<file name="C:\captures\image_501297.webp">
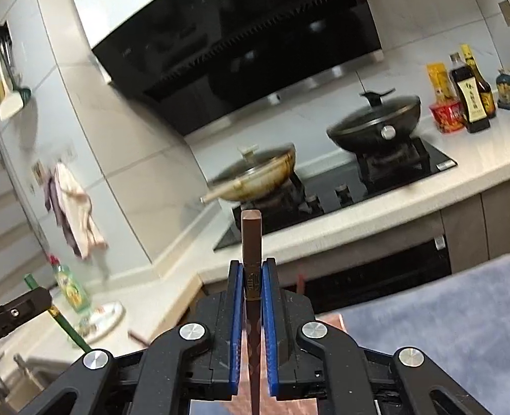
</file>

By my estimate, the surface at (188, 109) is 118.9 cm from the camera.
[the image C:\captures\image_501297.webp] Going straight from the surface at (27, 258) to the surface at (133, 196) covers 55.2 cm.
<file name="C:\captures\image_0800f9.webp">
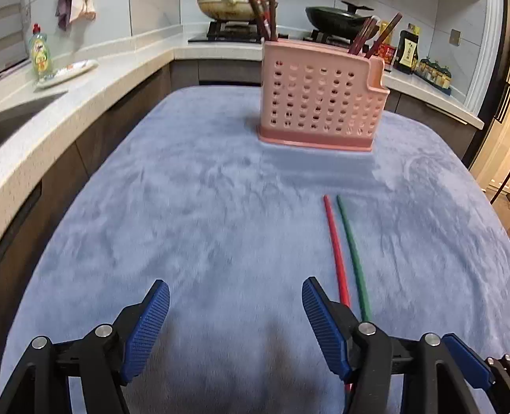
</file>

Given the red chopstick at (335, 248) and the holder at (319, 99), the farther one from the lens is the holder.
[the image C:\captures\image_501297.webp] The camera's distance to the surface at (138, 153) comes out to 103.3 cm.
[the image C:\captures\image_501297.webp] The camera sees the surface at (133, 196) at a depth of 94.4 cm.
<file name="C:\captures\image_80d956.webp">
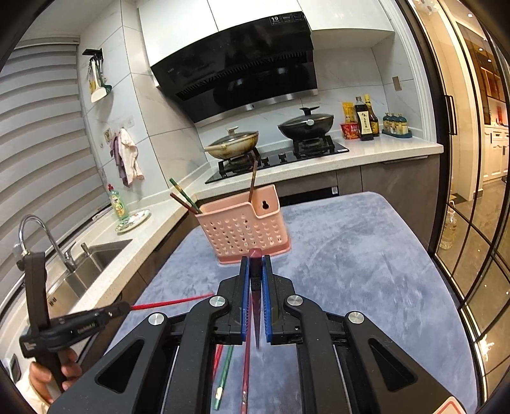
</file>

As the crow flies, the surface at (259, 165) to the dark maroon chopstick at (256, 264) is 96.2 cm.
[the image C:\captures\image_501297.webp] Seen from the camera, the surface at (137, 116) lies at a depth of 108.0 cm.
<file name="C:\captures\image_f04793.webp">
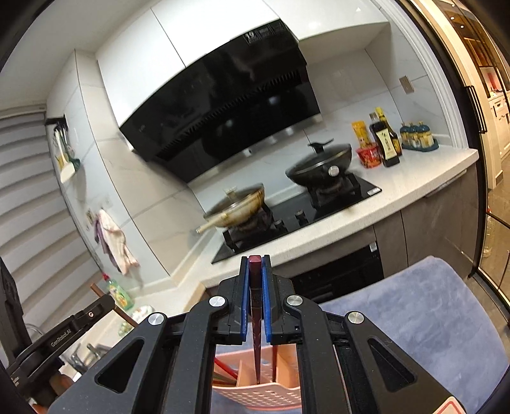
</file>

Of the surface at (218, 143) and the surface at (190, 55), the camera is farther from the surface at (218, 143).
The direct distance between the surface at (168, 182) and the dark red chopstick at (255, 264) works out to 107.9 cm.
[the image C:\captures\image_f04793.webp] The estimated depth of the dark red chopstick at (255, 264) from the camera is 11.2 cm.
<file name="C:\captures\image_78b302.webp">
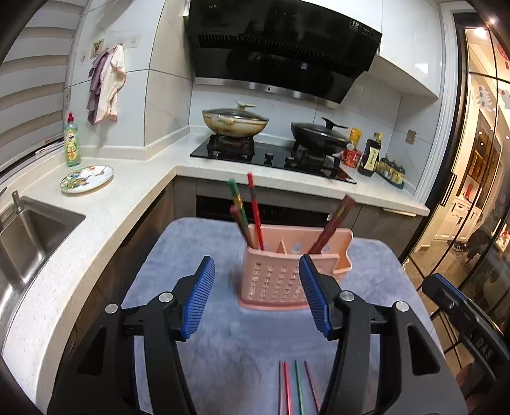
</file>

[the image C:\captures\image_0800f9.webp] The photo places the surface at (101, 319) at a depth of 15.0 cm.
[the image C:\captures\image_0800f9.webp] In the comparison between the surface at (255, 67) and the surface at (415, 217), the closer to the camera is the surface at (415, 217).
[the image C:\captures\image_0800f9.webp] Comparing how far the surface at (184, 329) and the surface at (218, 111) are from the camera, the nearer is the surface at (184, 329).
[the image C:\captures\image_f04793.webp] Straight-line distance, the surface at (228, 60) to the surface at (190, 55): 17.7 cm.
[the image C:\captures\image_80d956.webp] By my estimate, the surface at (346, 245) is 40.0 cm from the camera.
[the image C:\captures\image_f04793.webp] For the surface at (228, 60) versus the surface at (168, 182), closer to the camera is the surface at (228, 60).
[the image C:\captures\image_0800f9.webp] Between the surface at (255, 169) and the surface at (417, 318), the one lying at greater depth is the surface at (255, 169).
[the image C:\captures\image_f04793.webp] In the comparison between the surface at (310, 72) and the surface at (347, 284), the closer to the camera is the surface at (347, 284).
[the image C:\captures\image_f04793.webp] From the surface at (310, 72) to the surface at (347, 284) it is 112.8 cm.
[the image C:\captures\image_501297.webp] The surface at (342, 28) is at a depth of 93.2 cm.
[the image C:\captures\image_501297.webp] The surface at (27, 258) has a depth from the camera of 97.1 cm.
